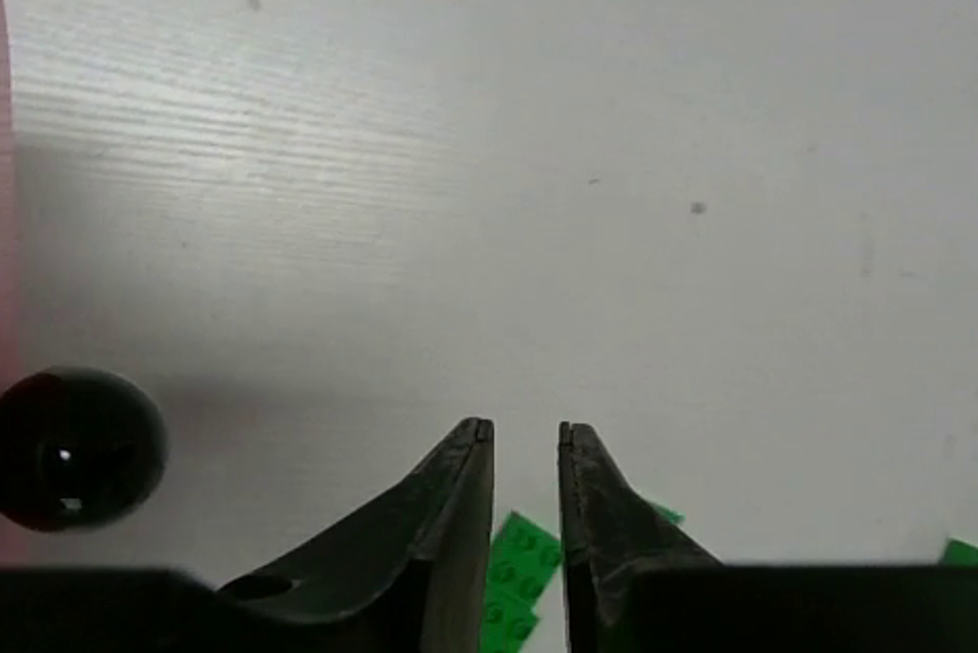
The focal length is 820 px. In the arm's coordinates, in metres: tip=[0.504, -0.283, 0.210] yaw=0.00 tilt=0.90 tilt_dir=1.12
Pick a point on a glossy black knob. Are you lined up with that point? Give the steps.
Glossy black knob: pixel (76, 439)
Going straight down, the gripper lands at: (309, 350)
Error right in the image ≈ -0.072 m
Error up in the image ≈ 0.002 m
Image right, in the arm's axes = (cos(yaw), sin(yaw)) = (cos(0.00), sin(0.00)) = (1.000, 0.000)
Image up, in the arm's axes = (-sin(yaw), cos(yaw)) = (0.000, 1.000)
Move = error right × image right + error up × image up = -0.072 × (1.000, 0.000) + 0.002 × (0.000, 1.000) = (-0.072, 0.002) m
New position = tip + move = (0.504, -0.283) + (-0.072, 0.002) = (0.432, -0.281) m
Length of the move = √((-0.072)² + 0.002²) = 0.072 m
Lined up (within 0.02 m)? 0.072 ≥ 0.02, so no
